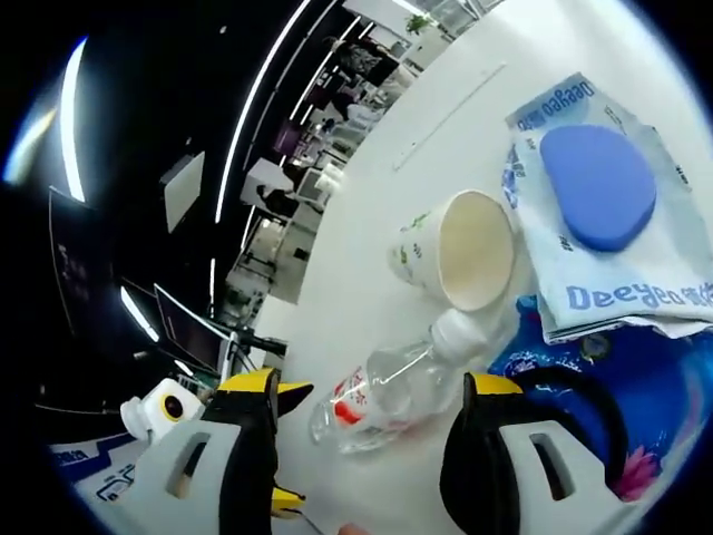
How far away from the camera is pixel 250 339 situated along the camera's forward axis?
1.974 feet

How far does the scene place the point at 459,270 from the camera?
12.6 centimetres

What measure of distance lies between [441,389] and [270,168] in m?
5.523

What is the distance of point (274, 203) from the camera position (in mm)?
3413

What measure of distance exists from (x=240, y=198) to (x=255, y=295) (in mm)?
2236

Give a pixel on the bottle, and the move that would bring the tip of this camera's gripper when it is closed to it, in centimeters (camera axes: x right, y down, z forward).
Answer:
(384, 396), offset (-0.1, 2.1, 0.3)

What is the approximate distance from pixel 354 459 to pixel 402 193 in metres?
0.356

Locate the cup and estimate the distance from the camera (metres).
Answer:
[468, 252], 0.126 metres

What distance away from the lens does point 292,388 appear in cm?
20.0

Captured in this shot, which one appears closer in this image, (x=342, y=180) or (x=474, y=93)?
(x=474, y=93)

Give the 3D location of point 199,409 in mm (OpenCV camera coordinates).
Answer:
(-169, 139, 160)

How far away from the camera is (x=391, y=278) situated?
0.273m

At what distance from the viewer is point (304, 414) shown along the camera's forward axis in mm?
326

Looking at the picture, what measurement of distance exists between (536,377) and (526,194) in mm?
105

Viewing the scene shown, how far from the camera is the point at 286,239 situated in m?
4.454

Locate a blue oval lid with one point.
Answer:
(595, 180)

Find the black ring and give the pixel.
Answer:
(579, 385)

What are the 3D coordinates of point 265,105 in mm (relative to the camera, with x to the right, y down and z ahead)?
(-2231, -3604, 3812)

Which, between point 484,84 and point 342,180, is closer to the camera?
point 484,84

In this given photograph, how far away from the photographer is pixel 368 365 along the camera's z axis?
0.485ft

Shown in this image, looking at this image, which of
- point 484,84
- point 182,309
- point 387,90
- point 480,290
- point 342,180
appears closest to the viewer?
point 480,290
